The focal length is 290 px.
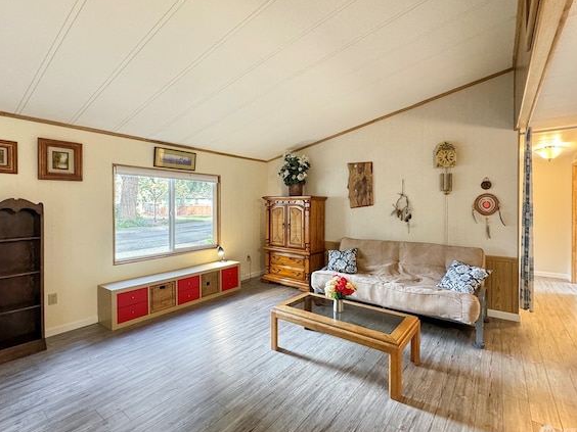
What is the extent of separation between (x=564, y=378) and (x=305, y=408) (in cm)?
207

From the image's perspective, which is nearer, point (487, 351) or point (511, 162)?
point (487, 351)

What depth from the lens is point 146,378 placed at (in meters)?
2.38

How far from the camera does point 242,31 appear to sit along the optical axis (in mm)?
2135

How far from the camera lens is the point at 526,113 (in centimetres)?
278

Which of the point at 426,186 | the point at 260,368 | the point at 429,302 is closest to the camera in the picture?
the point at 260,368

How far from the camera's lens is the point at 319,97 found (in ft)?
11.1

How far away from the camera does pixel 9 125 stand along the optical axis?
2.78m

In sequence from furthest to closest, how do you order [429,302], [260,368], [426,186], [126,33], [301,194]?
1. [301,194]
2. [426,186]
3. [429,302]
4. [260,368]
5. [126,33]

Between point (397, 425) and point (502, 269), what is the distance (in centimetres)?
262

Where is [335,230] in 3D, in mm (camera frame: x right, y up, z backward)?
(776, -230, -4878)

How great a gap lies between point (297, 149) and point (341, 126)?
1015 millimetres

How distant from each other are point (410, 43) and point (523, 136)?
6.82 feet

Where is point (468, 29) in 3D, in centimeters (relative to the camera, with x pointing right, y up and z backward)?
(153, 160, -243)

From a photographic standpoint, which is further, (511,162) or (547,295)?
(547,295)

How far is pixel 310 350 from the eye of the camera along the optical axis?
9.16ft

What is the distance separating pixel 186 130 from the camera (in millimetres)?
3695

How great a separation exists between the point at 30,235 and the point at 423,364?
3825 mm

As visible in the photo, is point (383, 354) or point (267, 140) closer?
point (383, 354)

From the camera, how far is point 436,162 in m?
3.86

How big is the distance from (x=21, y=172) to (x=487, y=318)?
209 inches

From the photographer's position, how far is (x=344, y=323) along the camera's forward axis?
246 centimetres

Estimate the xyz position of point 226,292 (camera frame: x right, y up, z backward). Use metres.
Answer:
(-0.94, -1.15, -4.48)
